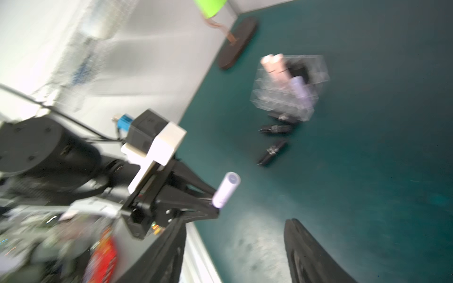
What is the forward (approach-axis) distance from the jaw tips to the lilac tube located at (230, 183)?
Looks like 8.1 cm.

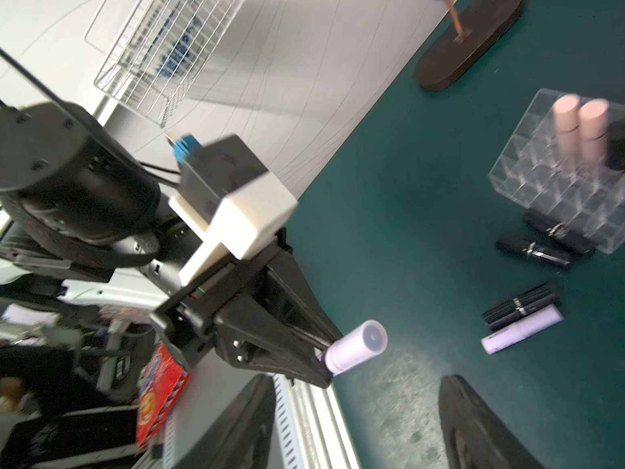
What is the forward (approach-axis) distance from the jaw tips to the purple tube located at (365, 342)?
Looks like 4.9 cm.

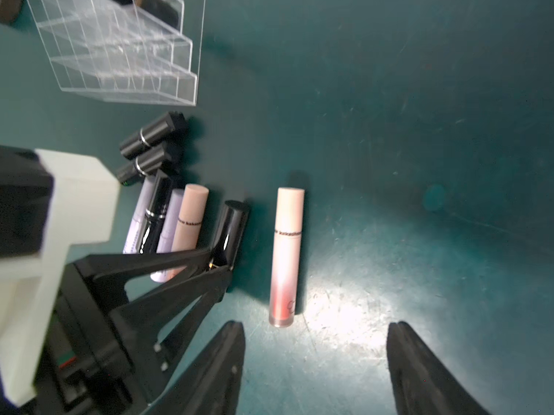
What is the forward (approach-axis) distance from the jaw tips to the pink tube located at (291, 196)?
Looks like 9.3 cm.

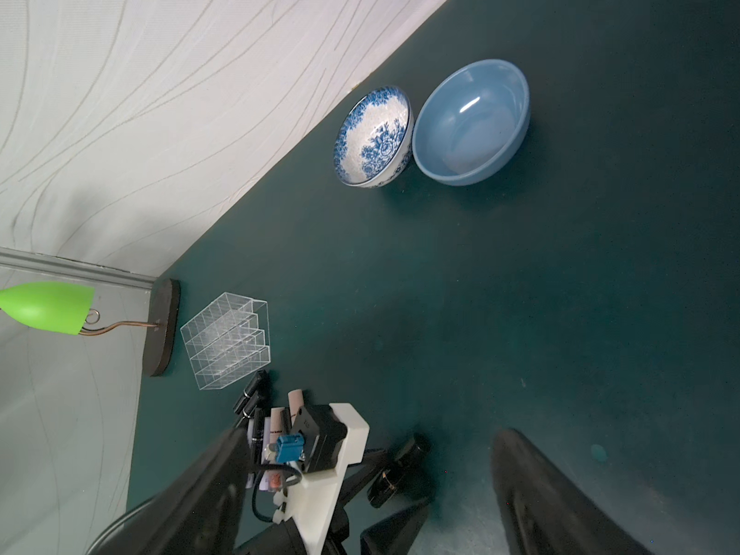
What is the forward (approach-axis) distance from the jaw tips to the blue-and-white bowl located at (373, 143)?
Looks like 37.7 cm.

